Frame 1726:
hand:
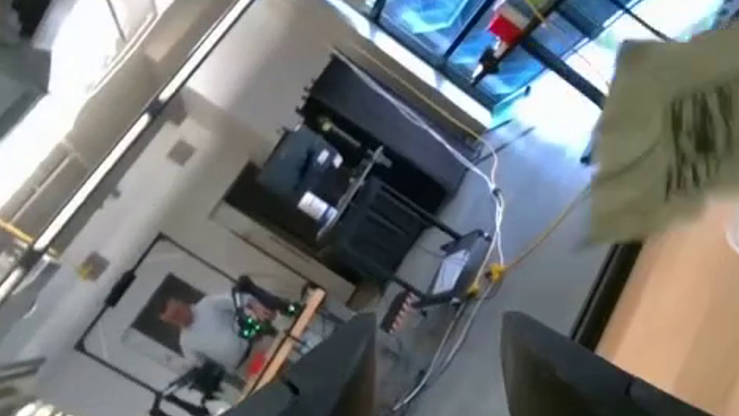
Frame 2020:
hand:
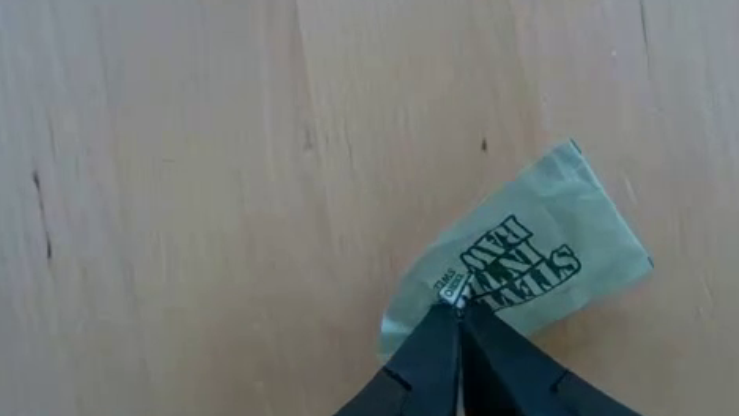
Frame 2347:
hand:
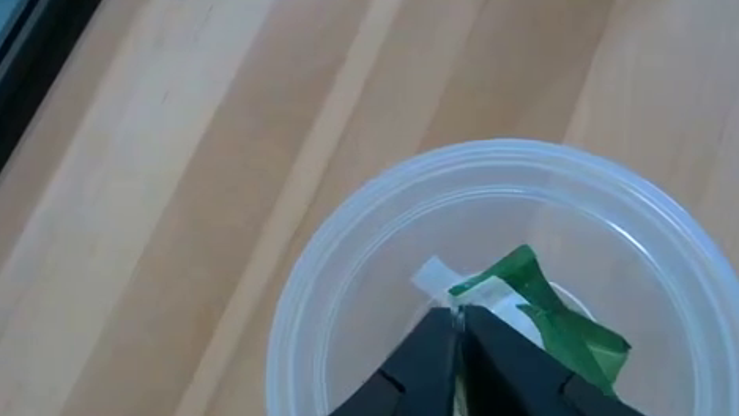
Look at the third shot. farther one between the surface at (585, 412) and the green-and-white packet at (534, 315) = green-and-white packet at (534, 315)
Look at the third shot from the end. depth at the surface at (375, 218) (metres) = 3.3
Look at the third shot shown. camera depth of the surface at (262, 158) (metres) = 0.2
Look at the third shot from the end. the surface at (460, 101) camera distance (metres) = 4.2
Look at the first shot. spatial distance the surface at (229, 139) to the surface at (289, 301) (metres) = 1.4
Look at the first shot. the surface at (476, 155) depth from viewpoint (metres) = 4.0
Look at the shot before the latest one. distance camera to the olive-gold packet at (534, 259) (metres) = 0.1
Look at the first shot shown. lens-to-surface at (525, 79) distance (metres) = 4.0
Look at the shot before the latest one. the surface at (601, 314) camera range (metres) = 0.1
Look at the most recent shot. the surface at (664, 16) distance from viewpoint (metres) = 0.2
